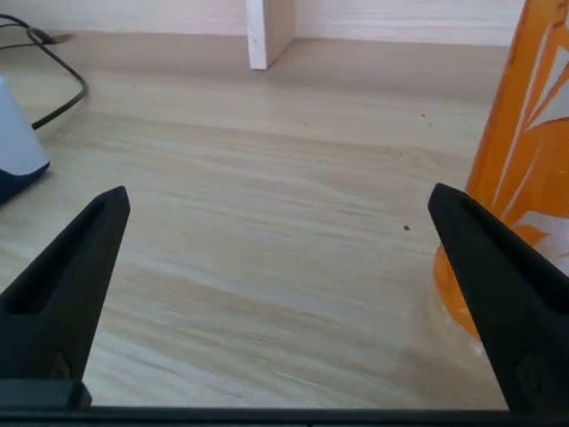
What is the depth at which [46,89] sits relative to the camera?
360mm

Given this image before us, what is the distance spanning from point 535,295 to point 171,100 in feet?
1.015

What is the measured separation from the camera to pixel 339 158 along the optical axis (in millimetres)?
249

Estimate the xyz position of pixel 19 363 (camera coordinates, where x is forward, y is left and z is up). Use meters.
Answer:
(0.062, 0.045, -0.025)

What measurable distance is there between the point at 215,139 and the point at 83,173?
0.303 ft

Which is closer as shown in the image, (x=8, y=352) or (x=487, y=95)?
(x=8, y=352)

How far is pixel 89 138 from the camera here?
286 mm

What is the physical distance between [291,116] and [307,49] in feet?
0.469

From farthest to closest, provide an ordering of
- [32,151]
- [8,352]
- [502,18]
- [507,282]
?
[502,18] → [32,151] → [507,282] → [8,352]

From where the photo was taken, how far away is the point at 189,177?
24.1 cm

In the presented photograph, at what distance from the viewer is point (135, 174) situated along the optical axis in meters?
0.245

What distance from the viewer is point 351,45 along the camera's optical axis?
0.398 metres

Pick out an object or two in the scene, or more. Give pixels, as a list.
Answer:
- bottle (556, 154)

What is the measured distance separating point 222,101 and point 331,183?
0.142 m

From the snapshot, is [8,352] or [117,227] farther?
[117,227]

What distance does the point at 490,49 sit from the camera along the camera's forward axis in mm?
367

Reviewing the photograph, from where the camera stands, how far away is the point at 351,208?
213mm

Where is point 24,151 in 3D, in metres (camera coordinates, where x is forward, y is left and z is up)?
(0.227, 0.161, 0.039)
